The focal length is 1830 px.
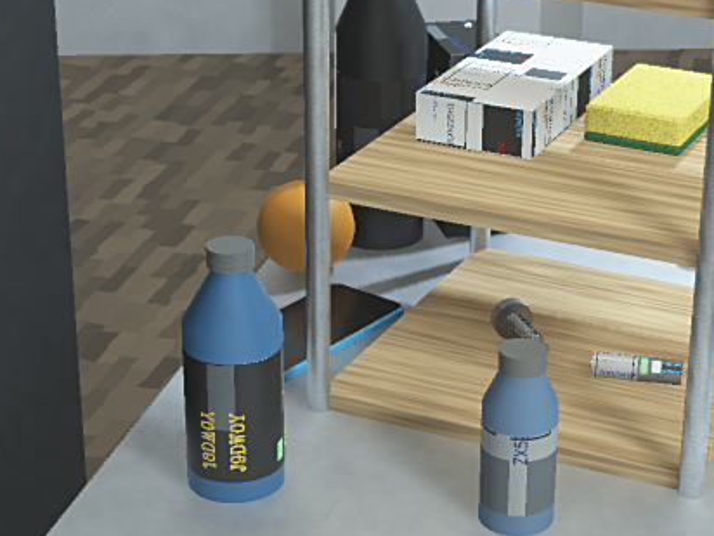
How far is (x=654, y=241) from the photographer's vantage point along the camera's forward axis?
1.138m

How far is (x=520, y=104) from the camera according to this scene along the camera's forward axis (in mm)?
1265

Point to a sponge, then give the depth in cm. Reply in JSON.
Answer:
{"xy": [650, 110], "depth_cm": 128.6}

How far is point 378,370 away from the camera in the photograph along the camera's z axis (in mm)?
1329

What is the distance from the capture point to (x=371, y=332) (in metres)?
1.410

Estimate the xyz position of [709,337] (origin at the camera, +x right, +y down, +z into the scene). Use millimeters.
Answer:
(222, 44, 1137)

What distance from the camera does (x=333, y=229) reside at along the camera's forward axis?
148.3 centimetres

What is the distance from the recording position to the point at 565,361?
4.399 ft

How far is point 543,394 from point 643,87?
317 millimetres

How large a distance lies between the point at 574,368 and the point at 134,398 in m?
1.643

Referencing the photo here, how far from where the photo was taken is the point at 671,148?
4.194ft

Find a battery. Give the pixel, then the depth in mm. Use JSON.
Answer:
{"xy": [636, 368], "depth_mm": 1301}

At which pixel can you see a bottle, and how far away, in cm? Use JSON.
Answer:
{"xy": [519, 443], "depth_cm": 111.8}

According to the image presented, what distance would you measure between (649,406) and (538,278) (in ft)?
0.750

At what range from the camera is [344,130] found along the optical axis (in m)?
1.535

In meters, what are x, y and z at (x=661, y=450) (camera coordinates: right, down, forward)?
(0.204, 0.123, 1.219)

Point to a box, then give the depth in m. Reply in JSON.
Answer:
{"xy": [513, 94], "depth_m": 1.285}
